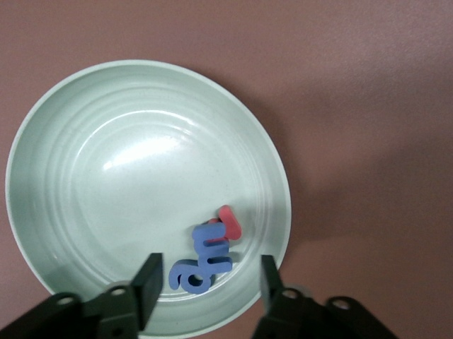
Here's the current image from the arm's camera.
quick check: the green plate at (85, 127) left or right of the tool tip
left
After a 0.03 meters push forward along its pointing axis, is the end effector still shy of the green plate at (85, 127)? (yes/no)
Yes.
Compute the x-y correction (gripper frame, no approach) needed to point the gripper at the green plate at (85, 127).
Left by 0.094 meters / up by 0.092 meters.
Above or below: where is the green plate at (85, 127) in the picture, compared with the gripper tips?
Above.
